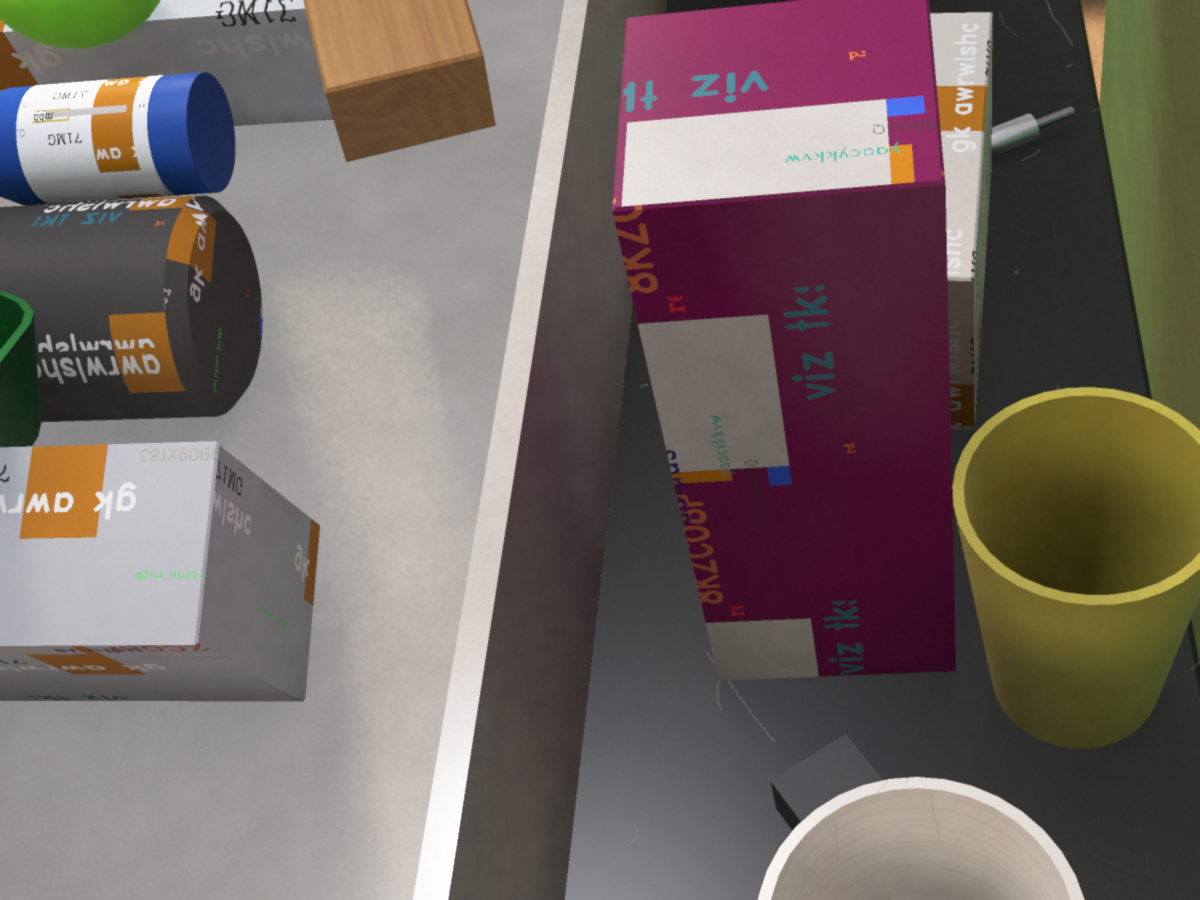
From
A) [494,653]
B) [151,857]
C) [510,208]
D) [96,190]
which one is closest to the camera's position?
[494,653]

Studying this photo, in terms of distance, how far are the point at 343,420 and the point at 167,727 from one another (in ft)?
0.45

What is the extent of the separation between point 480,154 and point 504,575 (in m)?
0.32

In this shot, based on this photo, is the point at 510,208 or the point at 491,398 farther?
the point at 510,208

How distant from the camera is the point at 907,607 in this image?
21.15 inches

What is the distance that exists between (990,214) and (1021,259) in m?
0.03

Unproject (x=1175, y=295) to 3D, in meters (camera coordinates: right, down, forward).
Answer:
(0.462, -0.124, 1.423)

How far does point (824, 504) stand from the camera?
49.8 cm

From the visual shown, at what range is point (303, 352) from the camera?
698 millimetres

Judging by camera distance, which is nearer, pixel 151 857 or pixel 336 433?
pixel 151 857

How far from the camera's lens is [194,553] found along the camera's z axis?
521 millimetres

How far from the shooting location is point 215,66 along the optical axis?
0.76m

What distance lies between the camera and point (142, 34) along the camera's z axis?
74.2cm

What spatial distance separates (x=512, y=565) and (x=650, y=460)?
0.16 meters

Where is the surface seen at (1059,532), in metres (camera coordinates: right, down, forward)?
(0.141, 0.025, 0.543)

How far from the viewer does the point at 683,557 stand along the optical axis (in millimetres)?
611

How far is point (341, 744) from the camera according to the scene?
585 millimetres
